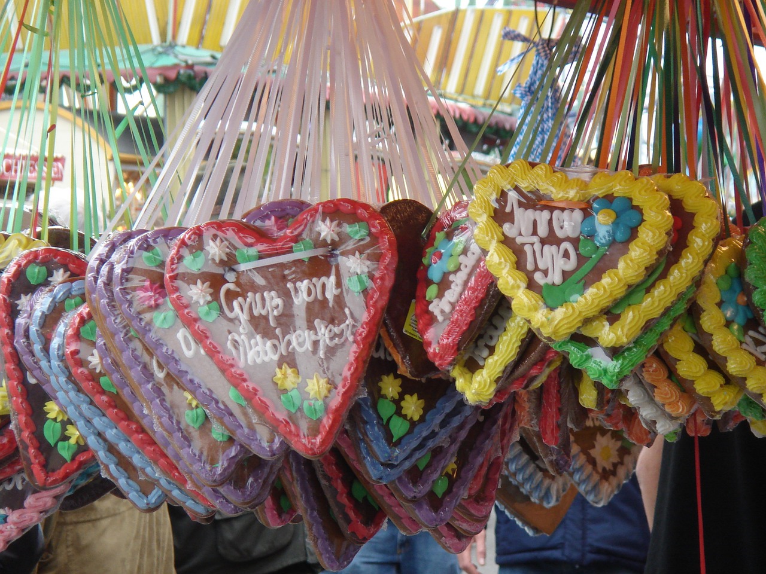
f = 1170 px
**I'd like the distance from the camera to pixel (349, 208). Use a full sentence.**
The z-distance from the camera to pixel (349, 208) is 77 cm.

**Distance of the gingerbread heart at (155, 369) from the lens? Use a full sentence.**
The distance between the lens and the gingerbread heart at (155, 369) is 76 cm.

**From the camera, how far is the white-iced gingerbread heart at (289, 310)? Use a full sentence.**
The z-distance from the camera to the white-iced gingerbread heart at (289, 310) is 74 cm.

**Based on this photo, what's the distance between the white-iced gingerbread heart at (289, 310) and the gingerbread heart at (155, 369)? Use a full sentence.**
Taking depth into account, the white-iced gingerbread heart at (289, 310) and the gingerbread heart at (155, 369) are 10 cm apart.

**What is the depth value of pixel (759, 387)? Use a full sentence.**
Seen from the camera, pixel (759, 387) lies at a depth of 70 cm.

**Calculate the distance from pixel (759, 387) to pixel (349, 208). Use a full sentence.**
A string stretched from pixel (759, 387) to pixel (349, 208) would measure 28 cm.

